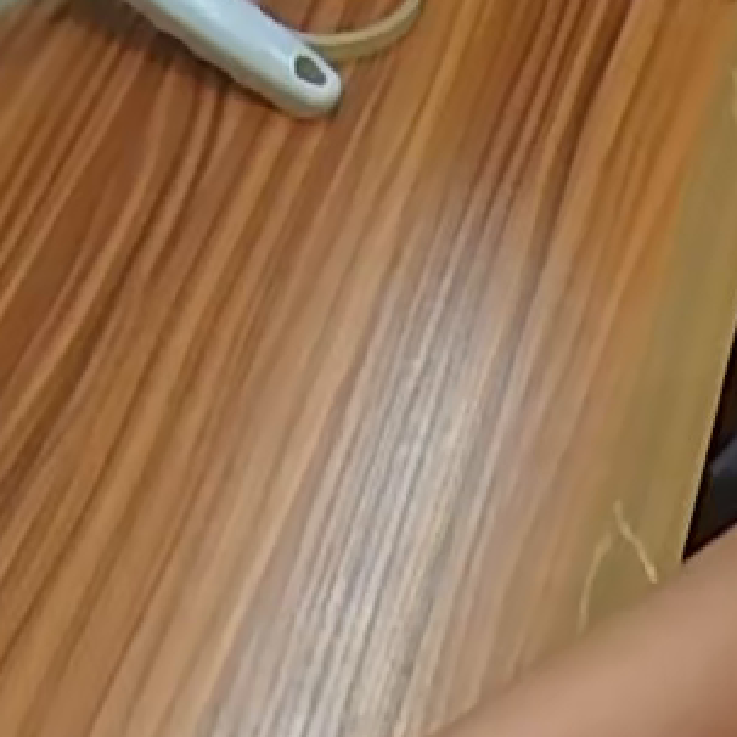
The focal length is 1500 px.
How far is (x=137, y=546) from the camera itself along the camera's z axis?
521 millimetres

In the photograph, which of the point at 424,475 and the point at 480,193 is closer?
the point at 424,475

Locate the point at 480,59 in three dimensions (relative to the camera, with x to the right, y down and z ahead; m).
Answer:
(0.048, -0.133, 0.639)

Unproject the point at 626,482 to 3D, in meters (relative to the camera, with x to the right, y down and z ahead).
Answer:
(0.091, 0.040, 0.531)

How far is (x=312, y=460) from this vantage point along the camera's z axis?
0.539 m

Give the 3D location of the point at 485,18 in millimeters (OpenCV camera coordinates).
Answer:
(51, -154, 650)

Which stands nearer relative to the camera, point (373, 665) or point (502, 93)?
point (373, 665)

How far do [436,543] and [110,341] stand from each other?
0.148 metres

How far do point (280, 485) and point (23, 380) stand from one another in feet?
0.350

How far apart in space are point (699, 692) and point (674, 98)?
1.178 feet

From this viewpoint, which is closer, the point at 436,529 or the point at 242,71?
the point at 436,529

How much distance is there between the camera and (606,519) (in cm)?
52.4

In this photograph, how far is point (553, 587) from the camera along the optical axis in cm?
51.0

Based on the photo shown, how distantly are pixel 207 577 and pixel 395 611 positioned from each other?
0.208ft

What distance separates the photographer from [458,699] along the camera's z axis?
49.4cm

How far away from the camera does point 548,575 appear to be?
1.682ft

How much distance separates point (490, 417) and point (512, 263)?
0.071m

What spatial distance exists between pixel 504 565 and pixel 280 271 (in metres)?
0.148

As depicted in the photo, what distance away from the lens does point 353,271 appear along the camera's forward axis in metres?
0.581

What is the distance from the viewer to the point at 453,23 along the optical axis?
64.7 cm

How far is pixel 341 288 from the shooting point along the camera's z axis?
0.576m
